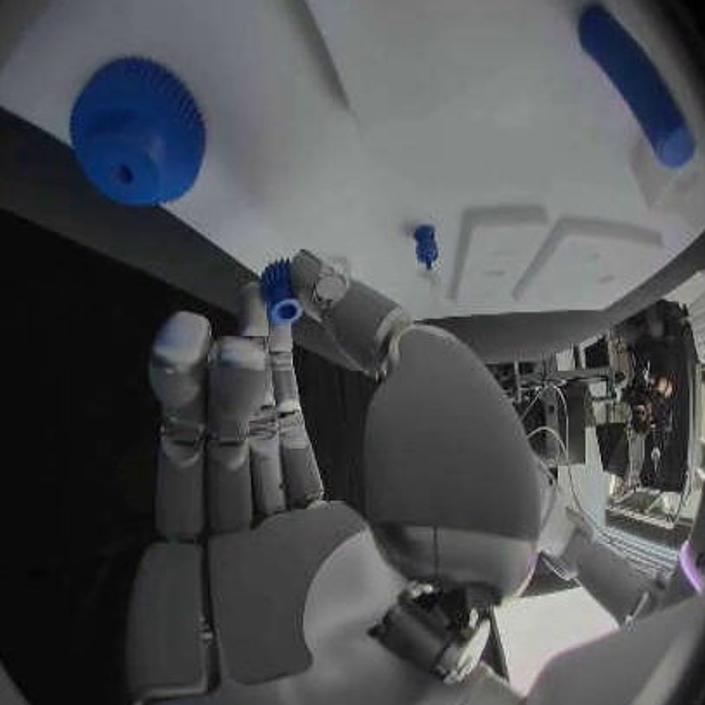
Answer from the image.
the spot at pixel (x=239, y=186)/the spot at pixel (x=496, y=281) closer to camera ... The spot at pixel (x=239, y=186).
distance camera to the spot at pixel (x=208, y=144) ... 7.6 cm.
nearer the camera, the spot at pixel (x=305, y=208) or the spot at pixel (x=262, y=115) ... The spot at pixel (x=262, y=115).
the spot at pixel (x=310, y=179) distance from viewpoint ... 10.5 cm.
